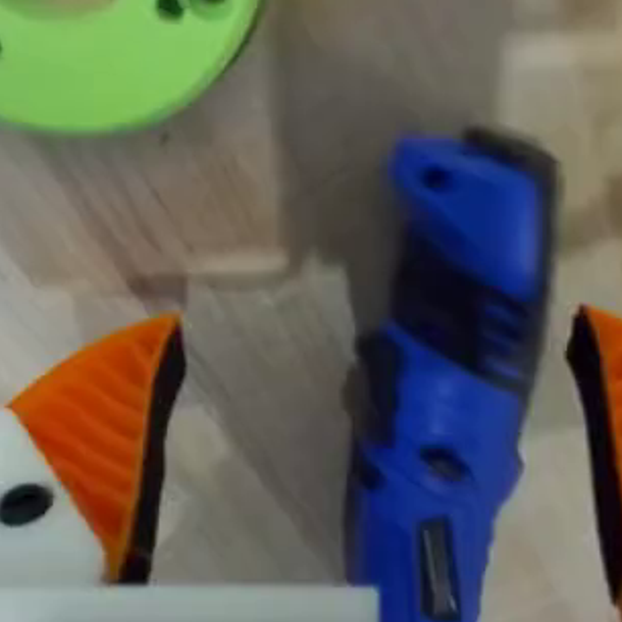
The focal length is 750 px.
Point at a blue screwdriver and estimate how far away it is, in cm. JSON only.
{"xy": [447, 400], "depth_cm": 20.0}
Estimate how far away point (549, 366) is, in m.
0.247
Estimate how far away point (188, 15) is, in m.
0.160
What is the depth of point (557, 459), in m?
0.269
